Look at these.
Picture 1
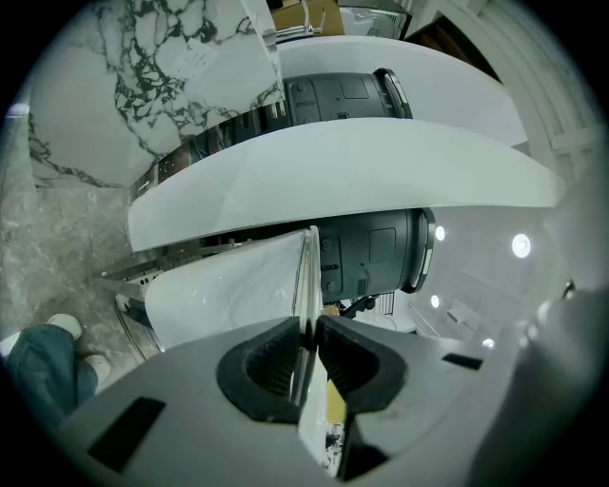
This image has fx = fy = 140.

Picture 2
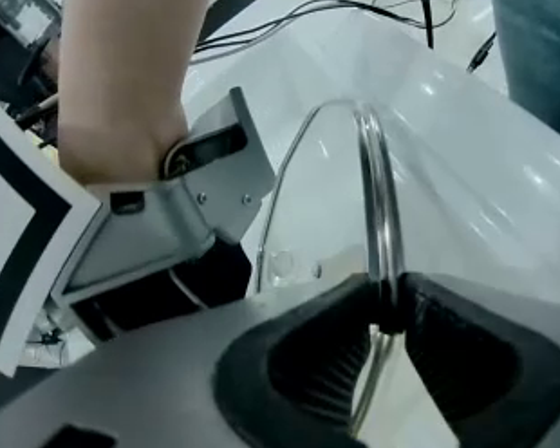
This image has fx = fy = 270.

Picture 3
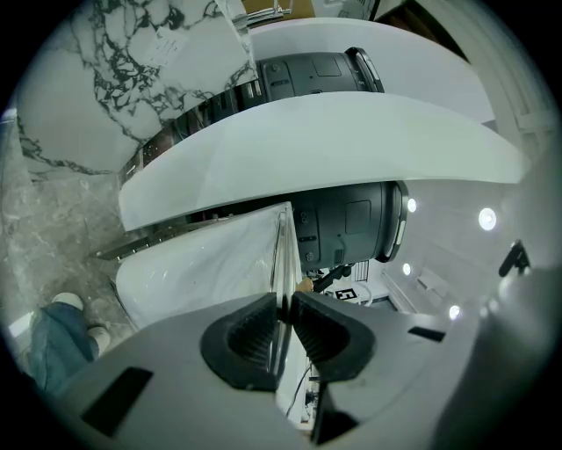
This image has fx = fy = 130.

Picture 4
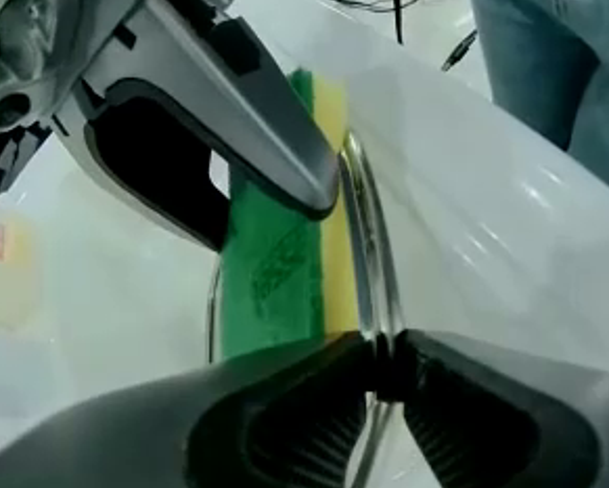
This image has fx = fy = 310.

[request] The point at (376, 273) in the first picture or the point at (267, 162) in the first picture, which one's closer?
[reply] The point at (267, 162) in the first picture.
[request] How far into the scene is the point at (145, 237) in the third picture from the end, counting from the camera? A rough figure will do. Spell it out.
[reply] Four inches.
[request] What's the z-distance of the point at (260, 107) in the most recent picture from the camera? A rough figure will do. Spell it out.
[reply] Four inches.
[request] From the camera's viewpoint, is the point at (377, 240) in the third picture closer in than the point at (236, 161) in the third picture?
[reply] No.
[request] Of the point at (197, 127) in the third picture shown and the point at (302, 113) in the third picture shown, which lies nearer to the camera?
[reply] The point at (302, 113) in the third picture shown.
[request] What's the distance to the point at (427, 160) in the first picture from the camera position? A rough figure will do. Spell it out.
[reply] Nine inches.
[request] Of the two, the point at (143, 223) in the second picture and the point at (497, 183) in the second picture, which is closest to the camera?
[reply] The point at (143, 223) in the second picture.
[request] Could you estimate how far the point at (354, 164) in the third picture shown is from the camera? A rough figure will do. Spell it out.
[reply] Ten inches.
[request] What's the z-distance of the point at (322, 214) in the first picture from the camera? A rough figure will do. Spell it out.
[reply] Twelve inches.
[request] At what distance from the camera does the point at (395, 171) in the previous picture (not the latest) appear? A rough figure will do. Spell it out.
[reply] Nine inches.
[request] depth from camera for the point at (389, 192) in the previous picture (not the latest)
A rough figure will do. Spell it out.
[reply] Twenty inches.
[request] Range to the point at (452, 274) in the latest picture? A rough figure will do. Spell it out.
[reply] Six inches.
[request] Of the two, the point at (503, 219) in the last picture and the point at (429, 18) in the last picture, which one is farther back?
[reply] The point at (429, 18) in the last picture.
